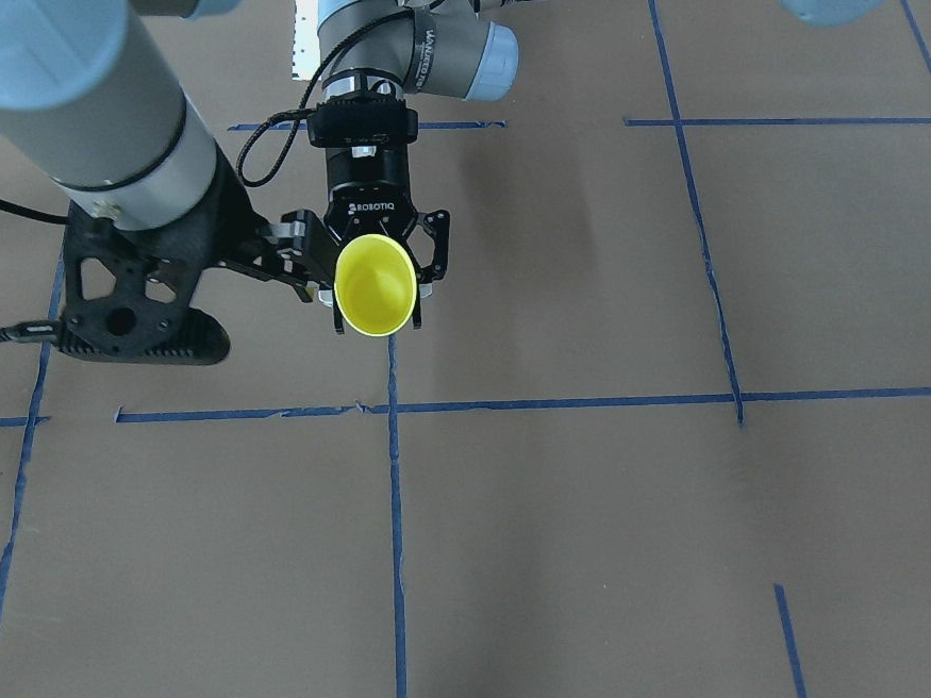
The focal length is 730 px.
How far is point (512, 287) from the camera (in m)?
0.902
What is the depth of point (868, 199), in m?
0.982
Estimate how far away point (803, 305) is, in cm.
91.5
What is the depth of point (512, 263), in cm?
91.9
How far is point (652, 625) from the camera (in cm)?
75.4
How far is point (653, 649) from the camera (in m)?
0.745
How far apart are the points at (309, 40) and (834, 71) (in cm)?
76.1
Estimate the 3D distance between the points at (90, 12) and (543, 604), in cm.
67.8
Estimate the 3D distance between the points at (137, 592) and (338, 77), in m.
0.547
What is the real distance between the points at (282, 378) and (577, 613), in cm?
40.9
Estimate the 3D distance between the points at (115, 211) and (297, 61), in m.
0.748
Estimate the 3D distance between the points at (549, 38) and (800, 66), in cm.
36.8
